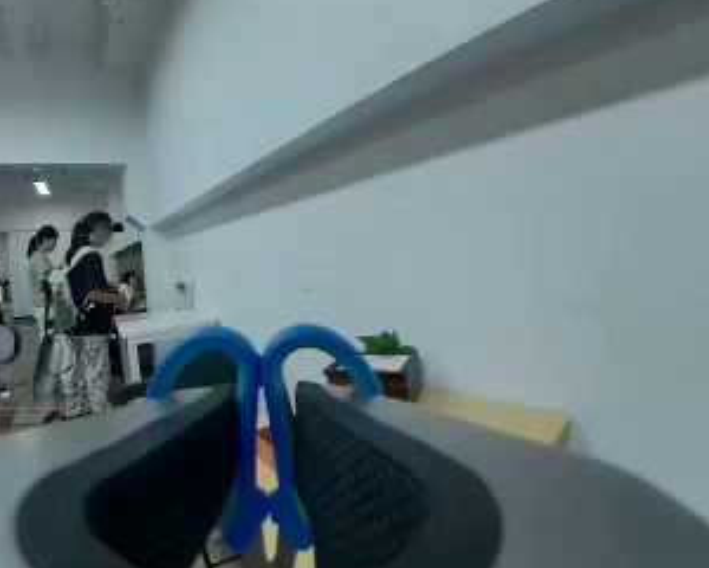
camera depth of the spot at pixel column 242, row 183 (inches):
65
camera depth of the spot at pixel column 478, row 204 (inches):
32
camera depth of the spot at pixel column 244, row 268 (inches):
72
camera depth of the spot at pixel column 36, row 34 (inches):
76
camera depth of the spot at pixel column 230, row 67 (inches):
52
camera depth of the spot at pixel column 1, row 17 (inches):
61
